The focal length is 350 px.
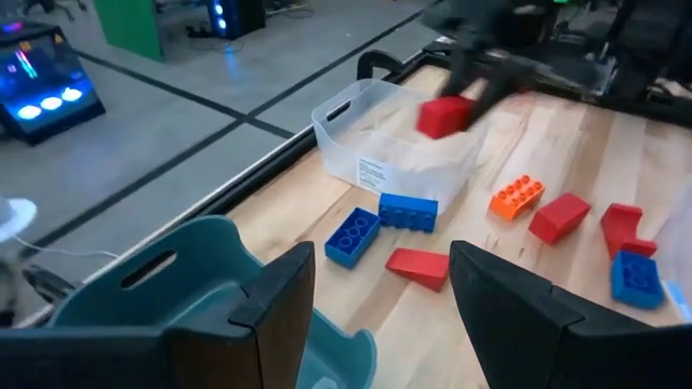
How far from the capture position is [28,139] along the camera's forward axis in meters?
2.003

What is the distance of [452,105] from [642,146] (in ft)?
1.240

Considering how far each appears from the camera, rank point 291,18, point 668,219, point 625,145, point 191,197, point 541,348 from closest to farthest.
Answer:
1. point 541,348
2. point 668,219
3. point 625,145
4. point 191,197
5. point 291,18

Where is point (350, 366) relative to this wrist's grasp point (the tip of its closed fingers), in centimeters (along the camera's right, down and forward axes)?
(-0.9, 10.8, 15.4)

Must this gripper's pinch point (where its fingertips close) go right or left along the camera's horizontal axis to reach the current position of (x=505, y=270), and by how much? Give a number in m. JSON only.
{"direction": "right", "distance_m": 0.027}

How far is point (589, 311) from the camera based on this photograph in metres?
0.063

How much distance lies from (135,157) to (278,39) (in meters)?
1.919

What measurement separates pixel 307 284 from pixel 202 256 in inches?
10.23

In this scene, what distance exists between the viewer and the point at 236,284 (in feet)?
1.120

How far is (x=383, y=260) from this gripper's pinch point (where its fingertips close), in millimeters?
267

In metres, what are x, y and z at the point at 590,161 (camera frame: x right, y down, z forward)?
(0.344, -0.052, 0.494)

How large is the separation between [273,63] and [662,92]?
8.942 feet

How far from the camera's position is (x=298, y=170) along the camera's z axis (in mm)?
482

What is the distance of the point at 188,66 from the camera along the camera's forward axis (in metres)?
2.845

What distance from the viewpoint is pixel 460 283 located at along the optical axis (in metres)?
0.097

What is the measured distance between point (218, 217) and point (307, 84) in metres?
2.448

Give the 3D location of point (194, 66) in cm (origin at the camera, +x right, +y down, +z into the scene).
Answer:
(-127.1, -107.8, 284.6)

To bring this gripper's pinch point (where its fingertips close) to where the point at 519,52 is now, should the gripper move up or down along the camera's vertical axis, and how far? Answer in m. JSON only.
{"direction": "up", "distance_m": 0.149}

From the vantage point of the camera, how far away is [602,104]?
0.607 metres

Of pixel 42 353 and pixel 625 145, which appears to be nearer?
pixel 42 353

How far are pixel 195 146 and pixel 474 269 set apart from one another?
215.7cm

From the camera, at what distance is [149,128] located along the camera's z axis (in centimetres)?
216.3

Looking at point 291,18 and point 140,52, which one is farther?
point 291,18

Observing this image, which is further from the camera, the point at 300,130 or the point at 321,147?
the point at 300,130

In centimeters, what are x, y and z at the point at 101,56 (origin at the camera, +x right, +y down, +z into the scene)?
(-212.9, -121.4, 296.9)

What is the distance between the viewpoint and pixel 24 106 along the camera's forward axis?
1963 mm

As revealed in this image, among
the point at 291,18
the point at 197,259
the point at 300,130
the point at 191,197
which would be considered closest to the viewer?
the point at 197,259
